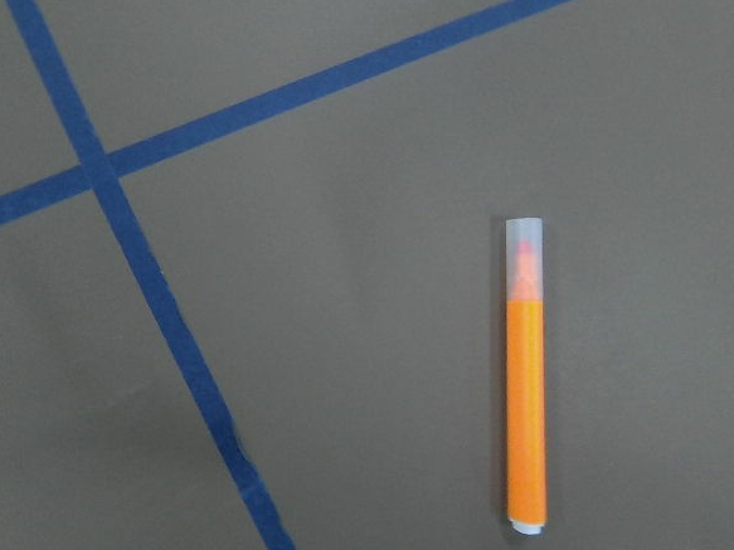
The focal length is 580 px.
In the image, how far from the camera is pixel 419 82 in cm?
25.5

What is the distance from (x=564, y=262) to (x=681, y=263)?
0.203ft

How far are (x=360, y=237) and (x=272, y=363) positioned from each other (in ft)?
0.209

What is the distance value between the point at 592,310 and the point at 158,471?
0.653ft

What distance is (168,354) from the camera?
0.748 ft

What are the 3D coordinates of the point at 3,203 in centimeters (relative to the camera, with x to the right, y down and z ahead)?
(-13.6, -2.7, 21.6)

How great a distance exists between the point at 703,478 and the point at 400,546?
5.93 inches

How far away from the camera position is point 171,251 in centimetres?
22.9

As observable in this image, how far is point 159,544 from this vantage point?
22.5cm

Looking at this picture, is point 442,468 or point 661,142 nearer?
point 442,468

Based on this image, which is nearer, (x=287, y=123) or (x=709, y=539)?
(x=287, y=123)

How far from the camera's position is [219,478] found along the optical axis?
0.231m

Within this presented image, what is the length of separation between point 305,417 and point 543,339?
4.37 inches

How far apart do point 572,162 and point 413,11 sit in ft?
0.324

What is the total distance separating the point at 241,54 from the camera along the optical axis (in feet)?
0.779

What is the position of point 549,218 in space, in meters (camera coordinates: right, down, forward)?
(0.083, -0.026, 0.267)

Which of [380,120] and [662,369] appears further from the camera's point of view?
[662,369]

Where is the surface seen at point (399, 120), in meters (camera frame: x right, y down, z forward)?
(0.014, -0.067, 0.252)

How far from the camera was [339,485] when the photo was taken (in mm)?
242

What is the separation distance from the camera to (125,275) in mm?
225

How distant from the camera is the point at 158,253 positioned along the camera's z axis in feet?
0.748
